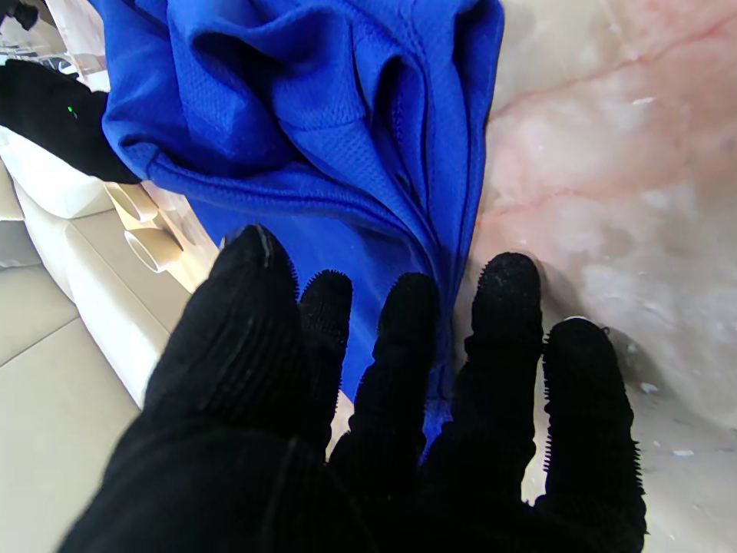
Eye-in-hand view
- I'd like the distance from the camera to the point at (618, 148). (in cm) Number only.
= 9.9
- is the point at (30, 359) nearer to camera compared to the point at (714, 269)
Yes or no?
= no
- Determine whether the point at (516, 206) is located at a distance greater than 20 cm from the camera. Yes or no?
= no
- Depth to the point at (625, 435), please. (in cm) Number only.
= 10.8
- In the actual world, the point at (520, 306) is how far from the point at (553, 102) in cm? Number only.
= 5.1
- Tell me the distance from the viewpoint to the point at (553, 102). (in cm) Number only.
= 10.5
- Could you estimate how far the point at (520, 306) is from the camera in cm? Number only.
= 11.7
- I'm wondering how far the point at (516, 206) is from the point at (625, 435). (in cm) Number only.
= 6.6
